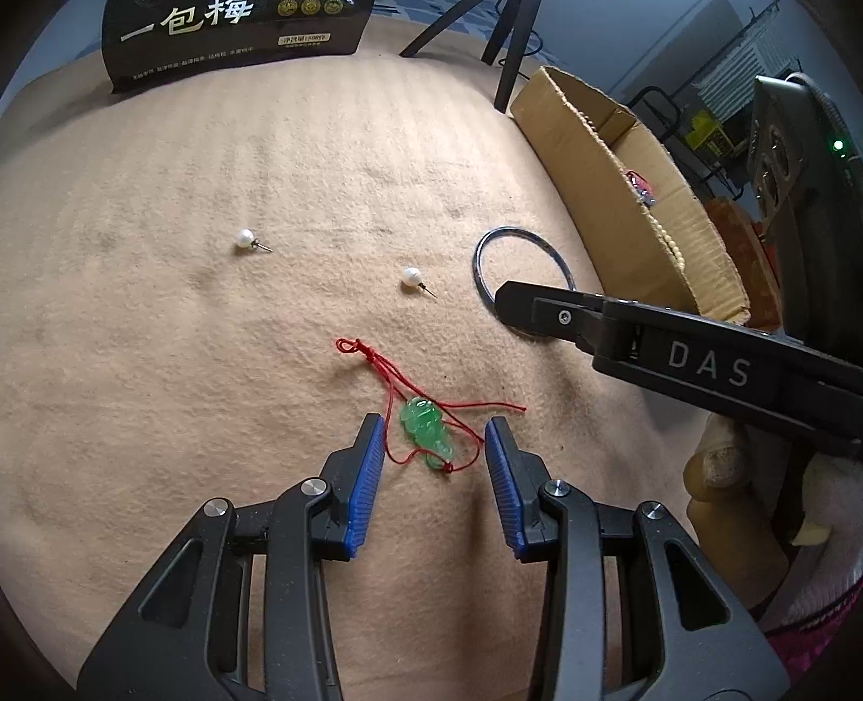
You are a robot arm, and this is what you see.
How long do you think the green pendant at (x=420, y=417) is? No need to be exact.
3 centimetres.

Along the viewing direction, how far away is the cloth at (x=175, y=371)? No need to be exact.
10 centimetres.

